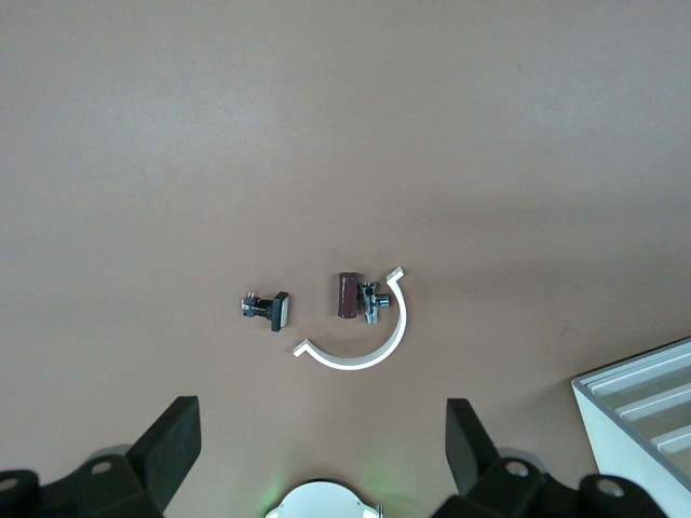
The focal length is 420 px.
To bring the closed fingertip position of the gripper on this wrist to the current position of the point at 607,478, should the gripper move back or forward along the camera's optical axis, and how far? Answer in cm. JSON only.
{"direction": "back", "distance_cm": 6.5}

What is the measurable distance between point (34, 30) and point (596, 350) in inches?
35.09

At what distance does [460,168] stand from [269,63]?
0.285 meters

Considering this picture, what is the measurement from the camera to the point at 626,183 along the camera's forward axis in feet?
1.880

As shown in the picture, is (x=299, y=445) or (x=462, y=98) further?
(x=299, y=445)

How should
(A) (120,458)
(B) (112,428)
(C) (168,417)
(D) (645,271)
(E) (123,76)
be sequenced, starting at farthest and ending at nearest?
(B) (112,428) → (D) (645,271) → (E) (123,76) → (C) (168,417) → (A) (120,458)

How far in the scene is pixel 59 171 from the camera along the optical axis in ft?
1.853

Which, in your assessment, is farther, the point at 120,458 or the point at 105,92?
the point at 105,92

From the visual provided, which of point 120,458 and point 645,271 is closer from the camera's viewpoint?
point 120,458

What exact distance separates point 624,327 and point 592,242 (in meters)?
0.149

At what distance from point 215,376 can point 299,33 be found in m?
0.499

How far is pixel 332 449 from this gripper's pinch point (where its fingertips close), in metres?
0.565

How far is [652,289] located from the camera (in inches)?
24.16

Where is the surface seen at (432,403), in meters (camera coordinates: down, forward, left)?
(0.219, 0.655, -0.131)

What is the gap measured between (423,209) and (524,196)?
0.140 metres

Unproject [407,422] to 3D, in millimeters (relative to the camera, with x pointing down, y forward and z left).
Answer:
(252, 663, -93)

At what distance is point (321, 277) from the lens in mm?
603

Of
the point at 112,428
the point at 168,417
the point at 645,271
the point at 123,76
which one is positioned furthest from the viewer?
the point at 112,428

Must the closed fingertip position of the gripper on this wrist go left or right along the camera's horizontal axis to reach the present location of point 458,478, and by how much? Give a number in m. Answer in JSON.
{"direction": "right", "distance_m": 0.045}

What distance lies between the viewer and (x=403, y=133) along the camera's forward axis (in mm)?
554

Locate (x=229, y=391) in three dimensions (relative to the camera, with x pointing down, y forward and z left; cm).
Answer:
(19.9, 64.9, 18.6)

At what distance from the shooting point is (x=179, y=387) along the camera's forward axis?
0.647 metres

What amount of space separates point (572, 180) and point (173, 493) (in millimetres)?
601

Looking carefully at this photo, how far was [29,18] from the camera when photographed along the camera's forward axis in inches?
20.47

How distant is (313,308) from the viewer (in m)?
0.615

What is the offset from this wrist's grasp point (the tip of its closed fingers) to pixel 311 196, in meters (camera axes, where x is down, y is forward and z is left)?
(-0.154, 0.410, 0.041)

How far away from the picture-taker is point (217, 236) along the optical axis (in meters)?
0.589
